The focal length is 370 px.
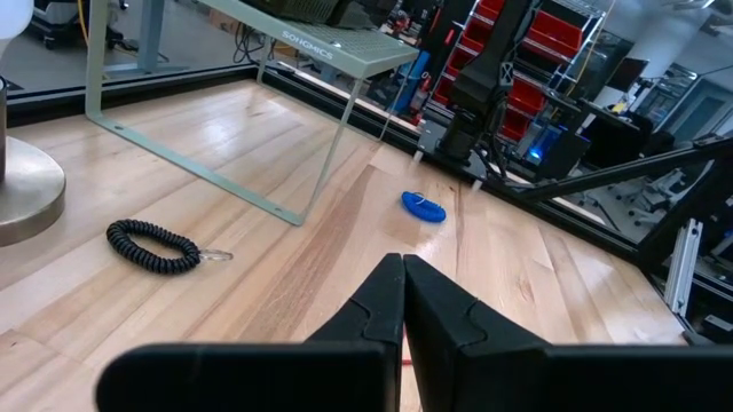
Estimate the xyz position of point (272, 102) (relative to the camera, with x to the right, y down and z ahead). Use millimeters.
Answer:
(-149, -163, 565)

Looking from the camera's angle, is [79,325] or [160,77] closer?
[79,325]

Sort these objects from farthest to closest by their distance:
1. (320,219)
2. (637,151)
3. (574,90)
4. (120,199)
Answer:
1. (574,90)
2. (637,151)
3. (320,219)
4. (120,199)

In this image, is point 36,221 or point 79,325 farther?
point 36,221

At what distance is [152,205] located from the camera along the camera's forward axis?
28.2 centimetres

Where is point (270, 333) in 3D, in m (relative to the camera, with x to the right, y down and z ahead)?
(-0.062, 0.078, 0.231)

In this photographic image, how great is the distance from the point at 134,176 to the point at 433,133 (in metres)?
0.515

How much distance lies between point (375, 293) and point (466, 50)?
3.889m

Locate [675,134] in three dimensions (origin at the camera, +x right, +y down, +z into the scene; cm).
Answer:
(304.2, -74.6, 365.1)

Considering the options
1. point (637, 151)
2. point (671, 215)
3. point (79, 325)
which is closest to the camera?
point (79, 325)

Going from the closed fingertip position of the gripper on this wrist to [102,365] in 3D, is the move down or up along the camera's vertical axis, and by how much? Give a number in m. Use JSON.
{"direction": "down", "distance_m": 0.057}

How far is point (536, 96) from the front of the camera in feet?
11.644

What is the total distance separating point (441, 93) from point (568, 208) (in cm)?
324.1

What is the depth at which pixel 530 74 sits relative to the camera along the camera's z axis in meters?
3.626

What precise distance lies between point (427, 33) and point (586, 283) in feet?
11.441

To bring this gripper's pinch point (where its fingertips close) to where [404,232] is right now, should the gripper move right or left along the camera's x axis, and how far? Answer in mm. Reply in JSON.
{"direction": "right", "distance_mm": 28}

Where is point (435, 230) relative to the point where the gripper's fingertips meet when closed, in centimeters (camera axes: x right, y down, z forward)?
(6.7, 0.6, 32.3)

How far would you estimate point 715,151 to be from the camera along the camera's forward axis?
0.520 m

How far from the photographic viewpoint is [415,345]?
86 mm

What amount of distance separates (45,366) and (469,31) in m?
3.897

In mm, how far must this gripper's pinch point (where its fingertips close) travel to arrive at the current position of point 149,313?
173

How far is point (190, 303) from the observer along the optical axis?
0.225 m

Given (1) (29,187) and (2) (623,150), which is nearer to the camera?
(1) (29,187)

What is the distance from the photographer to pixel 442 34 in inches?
136.64

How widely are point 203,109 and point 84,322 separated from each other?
1.061 ft

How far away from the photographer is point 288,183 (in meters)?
0.388

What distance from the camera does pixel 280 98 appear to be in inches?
23.37
